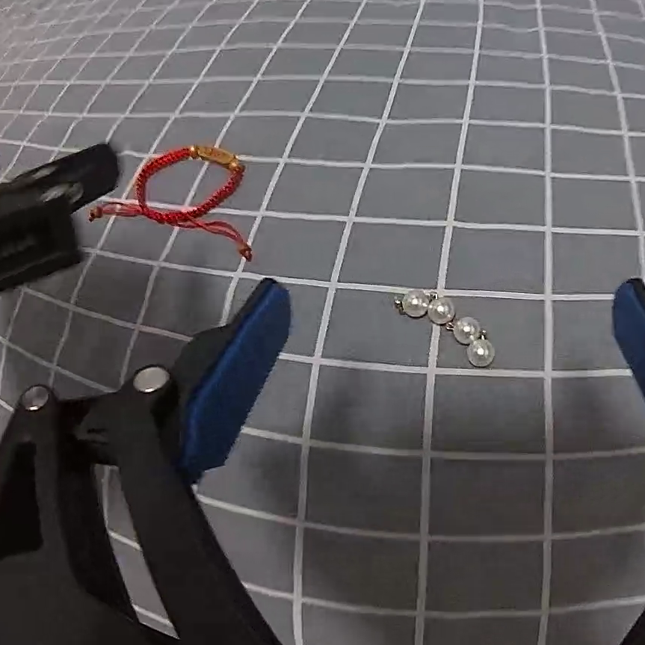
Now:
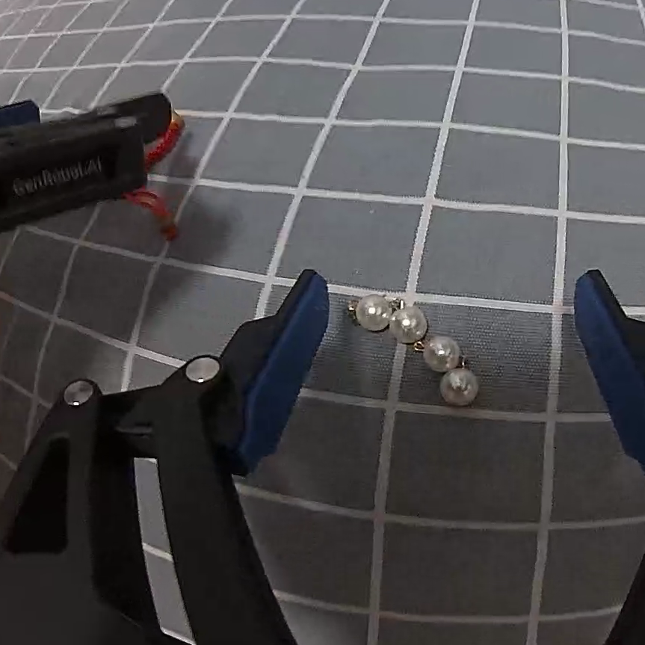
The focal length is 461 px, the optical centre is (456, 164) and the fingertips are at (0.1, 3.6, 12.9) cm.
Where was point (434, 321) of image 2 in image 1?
[460, 308]
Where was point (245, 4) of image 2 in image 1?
[280, 64]
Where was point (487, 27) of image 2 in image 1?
[485, 85]
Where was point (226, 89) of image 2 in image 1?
[279, 139]
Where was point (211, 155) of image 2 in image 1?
[272, 192]
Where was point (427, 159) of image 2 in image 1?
[446, 192]
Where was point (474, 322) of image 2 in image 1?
[489, 308]
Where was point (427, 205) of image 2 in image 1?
[449, 226]
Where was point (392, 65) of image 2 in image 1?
[411, 119]
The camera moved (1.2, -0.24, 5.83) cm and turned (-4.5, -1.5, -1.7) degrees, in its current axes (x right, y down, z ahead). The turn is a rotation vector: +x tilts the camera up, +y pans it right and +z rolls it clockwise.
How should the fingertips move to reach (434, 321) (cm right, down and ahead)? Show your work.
Match in image 1: (460, 308)
Lens distortion: small
Corrected for the turn = (460, 308) rotated by (4.5, 1.5, 1.7) degrees = (468, 269)
Shift in y = 269 − 321 = -52 px
Pixels from centre = 269 − 164 = 105 px
Depth = (focal length × move down − pixels from centre × move ahead) / shift = (461 × (-0.24) − 105 × 5.83) / (-52) = (-110.64 − 612.15) / (-52) = -722.79 / (-52) = 13.9 cm
Right of the camera ≈ -0.7 cm
Down from the camera ≈ 4.9 cm
From the fingertips = (right, down, depth) − fingertips = (-0.7, 4.9, 13.9) − (0.1, 3.6, 12.9) = (-0.8, 1.3, 1.0) cm
Between the fingers? maybe
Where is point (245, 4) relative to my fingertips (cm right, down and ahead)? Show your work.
Match in image 1: (280, 64)
Lens distortion: too large to triangulate
Depth by eye ≈ 24.1 cm
Right of the camera ≈ -12.5 cm
Down from the camera ≈ -9.5 cm
From the fingertips = (right, down, depth) − fingertips = (-12.5, -9.5, 24.1) − (0.1, 3.6, 12.9) = (-12.6, -13.1, 11.2) cm
Between the fingers? no
